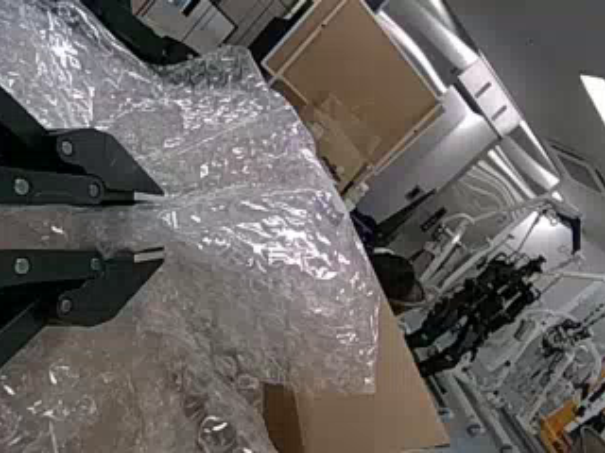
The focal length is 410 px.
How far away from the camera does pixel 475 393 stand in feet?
13.17

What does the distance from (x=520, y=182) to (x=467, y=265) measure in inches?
85.04

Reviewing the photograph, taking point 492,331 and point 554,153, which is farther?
point 554,153

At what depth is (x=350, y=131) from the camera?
181.7cm

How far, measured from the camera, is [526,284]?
9.151 feet

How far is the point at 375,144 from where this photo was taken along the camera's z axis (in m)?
1.84

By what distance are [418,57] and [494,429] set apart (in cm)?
419.6

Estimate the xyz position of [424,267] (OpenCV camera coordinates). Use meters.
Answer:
(1.066, 0.354, 3.527)

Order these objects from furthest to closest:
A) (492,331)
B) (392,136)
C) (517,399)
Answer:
(517,399) > (392,136) > (492,331)

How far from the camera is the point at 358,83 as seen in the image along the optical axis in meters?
3.29

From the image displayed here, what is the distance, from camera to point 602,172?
4214mm

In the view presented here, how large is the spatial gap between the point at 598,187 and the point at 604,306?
6.238 ft

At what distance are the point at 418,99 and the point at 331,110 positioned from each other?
1860 mm

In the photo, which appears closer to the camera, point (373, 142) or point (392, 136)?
point (373, 142)

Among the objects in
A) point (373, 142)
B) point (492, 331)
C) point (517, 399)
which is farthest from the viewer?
point (517, 399)

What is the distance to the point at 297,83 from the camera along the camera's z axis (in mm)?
3301

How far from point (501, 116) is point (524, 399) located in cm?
321.2

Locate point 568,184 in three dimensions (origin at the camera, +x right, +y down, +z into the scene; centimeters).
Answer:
(353.3, -56.8, 522.1)

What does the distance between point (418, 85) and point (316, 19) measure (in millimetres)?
964

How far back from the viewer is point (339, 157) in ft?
6.00

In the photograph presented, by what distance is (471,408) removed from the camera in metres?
3.48

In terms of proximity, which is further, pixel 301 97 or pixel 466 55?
pixel 466 55

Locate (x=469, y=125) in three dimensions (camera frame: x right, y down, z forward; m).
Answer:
(2.084, -1.262, 4.976)
